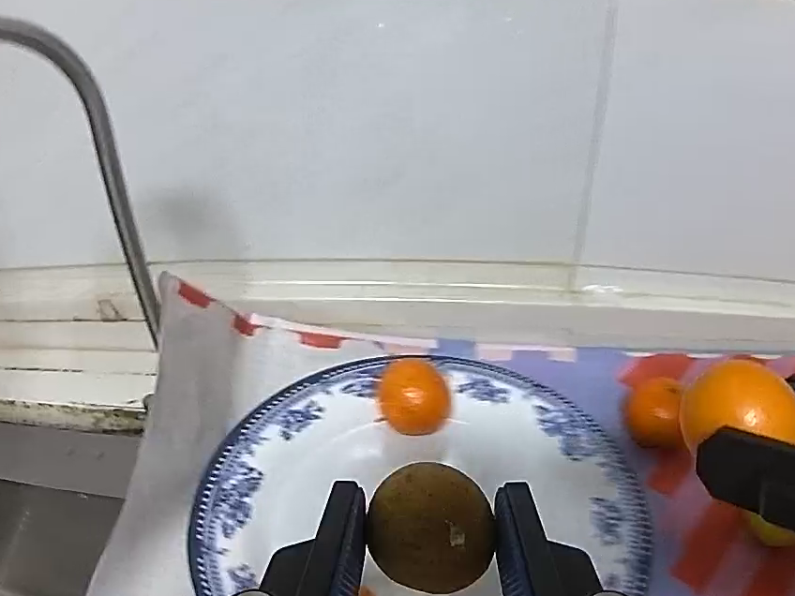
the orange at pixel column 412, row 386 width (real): 3.9 cm
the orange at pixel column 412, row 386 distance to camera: 29.8 cm
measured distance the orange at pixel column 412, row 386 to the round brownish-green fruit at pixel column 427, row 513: 18.8 cm
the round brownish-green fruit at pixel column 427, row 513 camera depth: 11.1 cm
